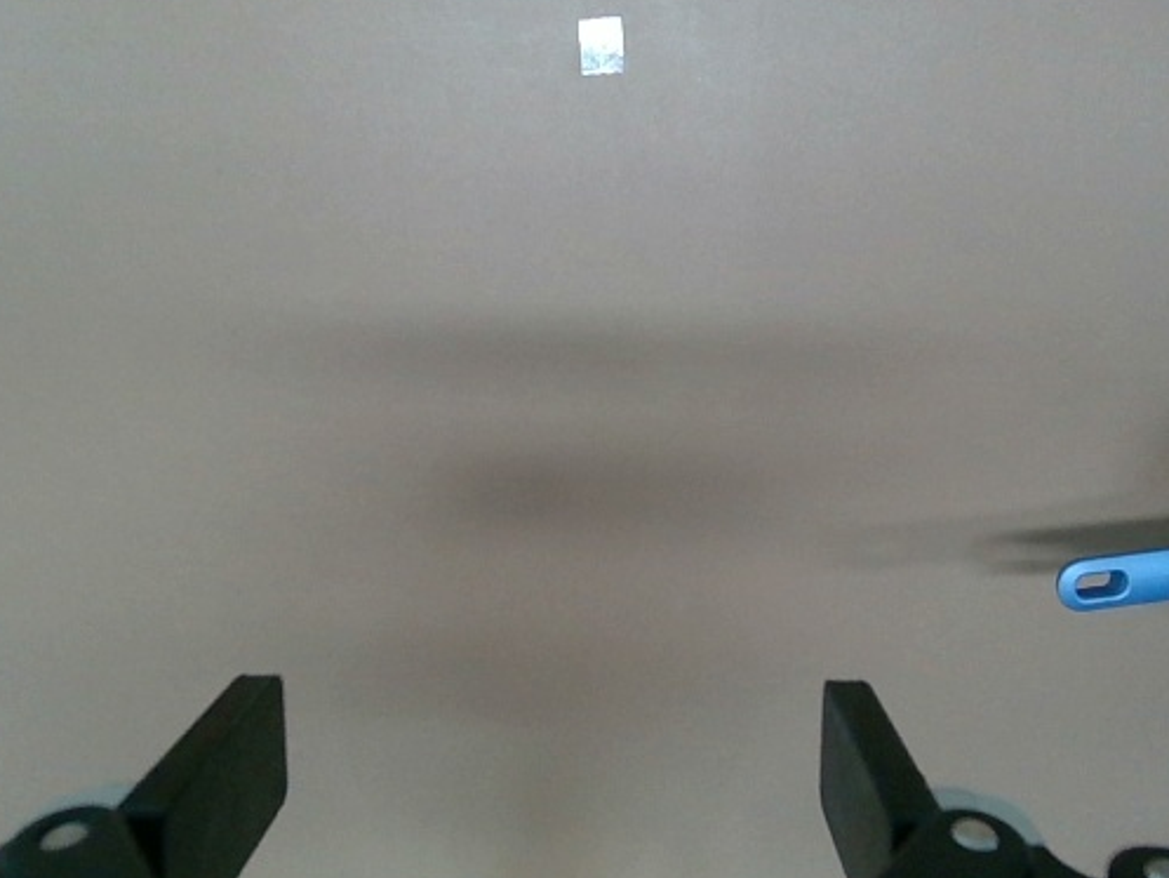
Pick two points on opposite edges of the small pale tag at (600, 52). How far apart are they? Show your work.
Physical size ≈ 3.3 cm
Opposite edges: (600, 17), (600, 76)
Size in the image = 76 − 17 = 59 px
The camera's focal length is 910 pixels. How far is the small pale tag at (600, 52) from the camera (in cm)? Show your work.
Distance from the camera = focal length × physical size / size in the image = 910 × 3.3 / 59 = 50.9 cm
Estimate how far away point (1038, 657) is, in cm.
59.7
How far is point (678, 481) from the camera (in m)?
0.574
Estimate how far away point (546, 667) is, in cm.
60.0
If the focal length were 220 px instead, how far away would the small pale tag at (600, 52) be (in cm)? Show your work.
Distance from the camera = focal length × physical size / size in the image = 220 × 3.3 / 59 = 12.3 cm
